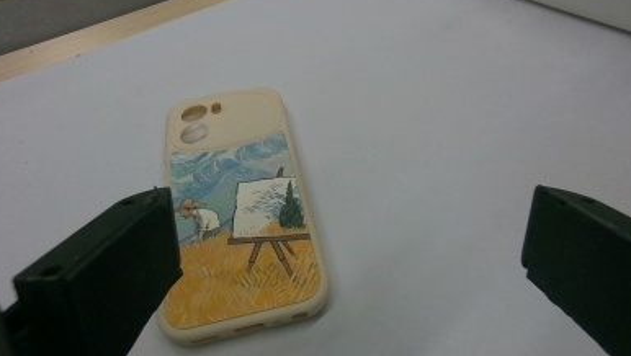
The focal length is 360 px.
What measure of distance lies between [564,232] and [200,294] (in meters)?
0.149

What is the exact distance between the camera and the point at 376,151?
236mm

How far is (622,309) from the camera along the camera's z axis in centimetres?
6.1

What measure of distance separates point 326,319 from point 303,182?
7.8cm

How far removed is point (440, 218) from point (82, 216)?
0.208m

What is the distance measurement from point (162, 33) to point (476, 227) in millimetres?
327

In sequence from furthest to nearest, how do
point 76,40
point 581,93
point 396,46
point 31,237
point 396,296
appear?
point 76,40
point 396,46
point 581,93
point 31,237
point 396,296

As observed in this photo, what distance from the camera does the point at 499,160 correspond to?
0.226 meters

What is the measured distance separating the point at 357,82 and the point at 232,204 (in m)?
0.148

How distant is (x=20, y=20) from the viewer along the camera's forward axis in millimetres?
1736

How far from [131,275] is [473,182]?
0.648 feet

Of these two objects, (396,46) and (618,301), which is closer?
(618,301)

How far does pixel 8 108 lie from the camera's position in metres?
0.274

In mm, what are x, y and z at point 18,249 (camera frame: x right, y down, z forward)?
(-162, 39, 196)

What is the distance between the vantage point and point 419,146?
236 mm

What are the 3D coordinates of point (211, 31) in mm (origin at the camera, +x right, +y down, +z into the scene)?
(-100, -142, 343)

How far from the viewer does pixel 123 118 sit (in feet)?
0.867

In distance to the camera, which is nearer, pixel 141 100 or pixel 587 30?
pixel 141 100

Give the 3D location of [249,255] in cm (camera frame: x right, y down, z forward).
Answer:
(-3.3, 3.9, 17.8)

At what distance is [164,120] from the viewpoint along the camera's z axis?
0.862 ft

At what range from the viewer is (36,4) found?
183.7 cm

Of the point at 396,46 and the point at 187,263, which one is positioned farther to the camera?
the point at 396,46

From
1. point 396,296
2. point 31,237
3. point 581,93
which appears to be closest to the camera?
point 396,296
